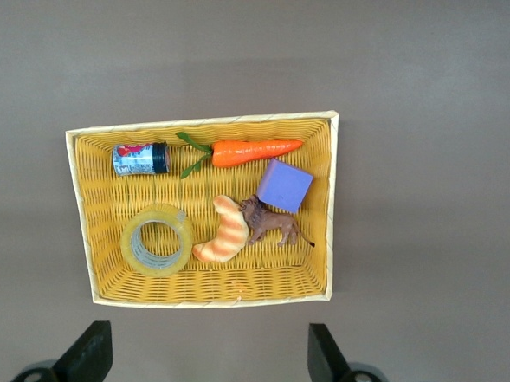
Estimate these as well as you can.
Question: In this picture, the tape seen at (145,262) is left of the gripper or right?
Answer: Left.

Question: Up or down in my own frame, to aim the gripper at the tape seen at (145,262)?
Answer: Down.

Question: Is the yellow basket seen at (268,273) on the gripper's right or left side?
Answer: Right.

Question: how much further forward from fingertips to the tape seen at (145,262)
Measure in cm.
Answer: About 37.6 cm.

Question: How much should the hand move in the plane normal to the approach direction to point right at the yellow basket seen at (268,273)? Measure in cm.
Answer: 7.3 cm right and 9.8 cm down.

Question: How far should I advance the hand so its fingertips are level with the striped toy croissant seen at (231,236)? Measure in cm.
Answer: About 38.0 cm.

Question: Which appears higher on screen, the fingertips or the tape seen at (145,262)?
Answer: The tape seen at (145,262).

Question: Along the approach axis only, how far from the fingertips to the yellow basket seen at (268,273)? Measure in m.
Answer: About 0.405 m.

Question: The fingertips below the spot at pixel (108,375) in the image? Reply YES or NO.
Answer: NO.

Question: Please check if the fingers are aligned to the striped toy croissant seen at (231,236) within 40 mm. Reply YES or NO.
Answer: YES.

